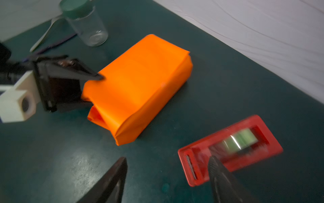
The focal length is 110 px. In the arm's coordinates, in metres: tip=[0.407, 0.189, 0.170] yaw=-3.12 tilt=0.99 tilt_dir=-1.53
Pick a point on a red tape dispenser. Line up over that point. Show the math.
Red tape dispenser: pixel (231, 151)
Going straight down, the gripper lands at: (166, 168)
Offset right in the picture ≈ 0.108 m
Offset up in the picture ≈ 0.023 m
Picture right, in the arm's axes = (cos(yaw), sin(yaw)) = (cos(-3.12), sin(-3.12)) = (-1.000, -0.022)
Picture up, in the arm's axes = (-sin(yaw), cos(yaw)) = (0.022, -1.000)
Move = offset right × picture right + offset up × picture up = 0.108 × (-1.000, -0.022) + 0.023 × (0.022, -1.000) = (-0.107, -0.025) m
New position = tip + move = (0.407, 0.189) + (-0.107, -0.025) = (0.300, 0.164) m
Distance to move = √((-0.107)² + (-0.025)²) = 0.110 m
Lined up before moving (within 0.02 m)? 0.110 ≥ 0.02, so no
